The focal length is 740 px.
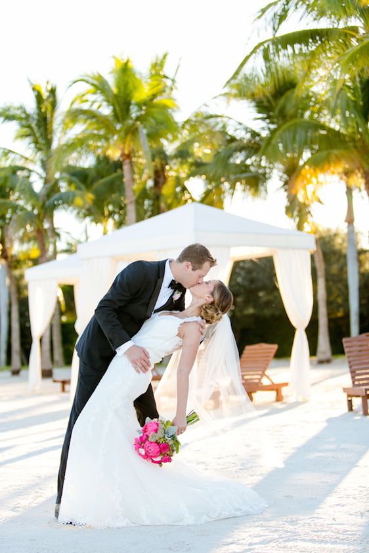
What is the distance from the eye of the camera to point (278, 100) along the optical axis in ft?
63.8

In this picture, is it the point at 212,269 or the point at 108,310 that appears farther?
the point at 212,269

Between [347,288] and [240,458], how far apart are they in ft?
66.4

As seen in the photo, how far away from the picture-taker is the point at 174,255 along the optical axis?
10.2 meters

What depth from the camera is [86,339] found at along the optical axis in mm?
4539

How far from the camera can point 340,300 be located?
80.8 feet

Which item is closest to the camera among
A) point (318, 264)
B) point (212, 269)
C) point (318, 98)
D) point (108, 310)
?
point (108, 310)

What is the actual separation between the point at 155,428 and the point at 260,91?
9928 millimetres

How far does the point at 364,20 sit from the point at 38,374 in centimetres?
893

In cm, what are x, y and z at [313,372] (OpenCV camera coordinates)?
(294, 219, 1683)

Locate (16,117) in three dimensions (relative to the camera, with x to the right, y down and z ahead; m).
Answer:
(-4.76, -4.53, 20.94)

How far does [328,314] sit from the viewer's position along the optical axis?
2511 centimetres

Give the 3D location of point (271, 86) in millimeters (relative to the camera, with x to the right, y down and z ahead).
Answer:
(1504, -3291, 12750)

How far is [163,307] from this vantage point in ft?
15.0

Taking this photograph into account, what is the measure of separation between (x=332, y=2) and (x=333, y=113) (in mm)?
2240

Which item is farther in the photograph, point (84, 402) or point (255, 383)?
point (255, 383)

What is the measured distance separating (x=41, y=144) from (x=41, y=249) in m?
3.09

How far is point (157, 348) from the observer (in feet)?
14.4

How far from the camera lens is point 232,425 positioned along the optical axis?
5199 millimetres

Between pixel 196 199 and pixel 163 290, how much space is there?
1725 cm

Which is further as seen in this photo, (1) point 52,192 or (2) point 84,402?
(1) point 52,192

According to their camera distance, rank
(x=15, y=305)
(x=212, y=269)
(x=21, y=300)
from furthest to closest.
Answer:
(x=21, y=300), (x=15, y=305), (x=212, y=269)

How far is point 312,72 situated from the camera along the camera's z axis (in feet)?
42.3
